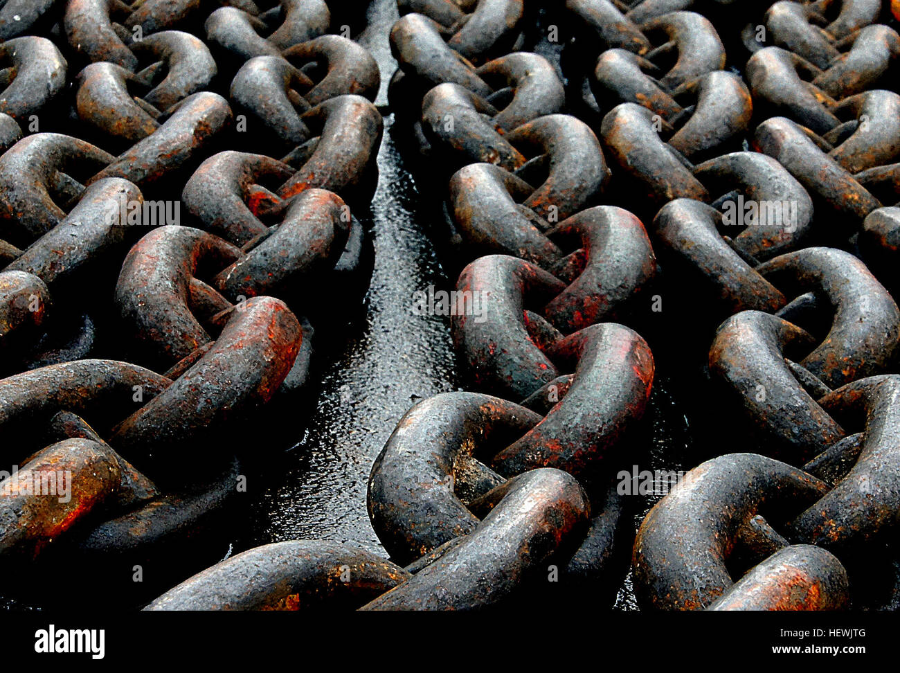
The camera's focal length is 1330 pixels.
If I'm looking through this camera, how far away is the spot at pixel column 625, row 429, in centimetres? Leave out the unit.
119.7
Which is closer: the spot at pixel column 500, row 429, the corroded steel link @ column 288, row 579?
corroded steel link @ column 288, row 579
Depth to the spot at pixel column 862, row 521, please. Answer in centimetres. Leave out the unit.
111.2
